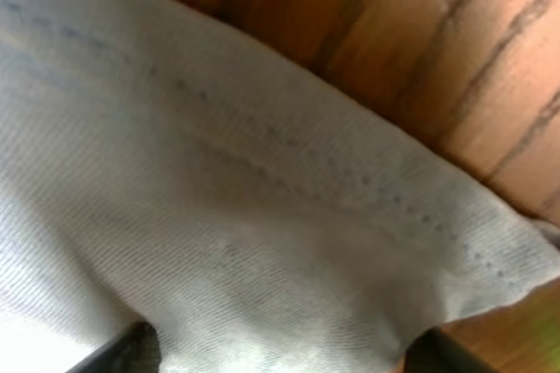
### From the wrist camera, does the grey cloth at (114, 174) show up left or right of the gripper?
left

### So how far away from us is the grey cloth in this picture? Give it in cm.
6.9

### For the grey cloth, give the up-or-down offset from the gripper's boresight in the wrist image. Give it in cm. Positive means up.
4.4

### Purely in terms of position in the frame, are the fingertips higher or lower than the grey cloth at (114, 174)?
lower

